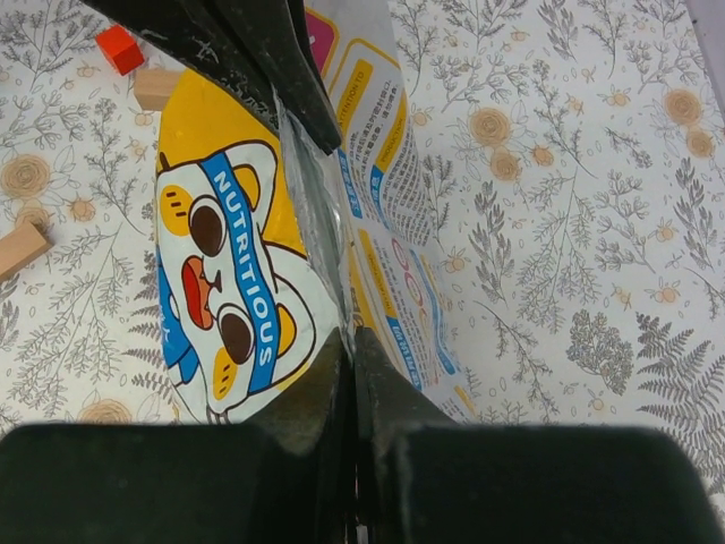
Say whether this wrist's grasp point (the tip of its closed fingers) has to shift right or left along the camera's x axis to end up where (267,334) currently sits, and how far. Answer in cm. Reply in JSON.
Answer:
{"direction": "left", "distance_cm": 3.3}

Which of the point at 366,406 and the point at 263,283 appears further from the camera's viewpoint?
the point at 263,283

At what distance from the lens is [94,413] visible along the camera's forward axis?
14.26 inches

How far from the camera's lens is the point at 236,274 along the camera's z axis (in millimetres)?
194

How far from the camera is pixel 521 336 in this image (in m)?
0.413

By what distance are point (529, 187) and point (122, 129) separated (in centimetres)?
36.1

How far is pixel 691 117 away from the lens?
0.485m

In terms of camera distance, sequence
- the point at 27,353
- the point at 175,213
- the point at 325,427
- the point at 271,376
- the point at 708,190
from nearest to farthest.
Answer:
1. the point at 325,427
2. the point at 271,376
3. the point at 175,213
4. the point at 27,353
5. the point at 708,190

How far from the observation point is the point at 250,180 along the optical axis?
185 millimetres

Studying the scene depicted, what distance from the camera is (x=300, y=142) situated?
140 millimetres

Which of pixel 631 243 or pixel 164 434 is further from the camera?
pixel 631 243

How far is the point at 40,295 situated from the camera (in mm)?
377

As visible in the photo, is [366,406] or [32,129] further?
[32,129]

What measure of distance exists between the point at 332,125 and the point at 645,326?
0.393 meters

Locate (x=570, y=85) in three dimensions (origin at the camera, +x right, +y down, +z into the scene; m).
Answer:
(0.202, -0.181, 0.478)

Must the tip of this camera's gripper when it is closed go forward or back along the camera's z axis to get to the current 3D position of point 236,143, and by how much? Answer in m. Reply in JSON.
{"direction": "forward", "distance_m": 0.038}

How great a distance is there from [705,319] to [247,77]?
468 millimetres

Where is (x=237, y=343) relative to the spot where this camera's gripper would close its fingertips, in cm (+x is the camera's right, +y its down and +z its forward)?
(-4.8, 0.9, 4.8)

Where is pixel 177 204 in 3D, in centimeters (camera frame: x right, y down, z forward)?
(-8.0, -2.9, 21.1)

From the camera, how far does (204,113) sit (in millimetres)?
192

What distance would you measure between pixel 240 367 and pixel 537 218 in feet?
1.088

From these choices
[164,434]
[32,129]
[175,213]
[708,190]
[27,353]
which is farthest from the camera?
[708,190]

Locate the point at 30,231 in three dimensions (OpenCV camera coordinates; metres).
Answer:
(-0.260, -0.031, 0.376)

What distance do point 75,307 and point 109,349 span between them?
0.044m

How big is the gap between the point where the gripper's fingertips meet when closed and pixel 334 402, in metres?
0.060

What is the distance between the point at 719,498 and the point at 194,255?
0.455 m

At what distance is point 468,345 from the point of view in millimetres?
407
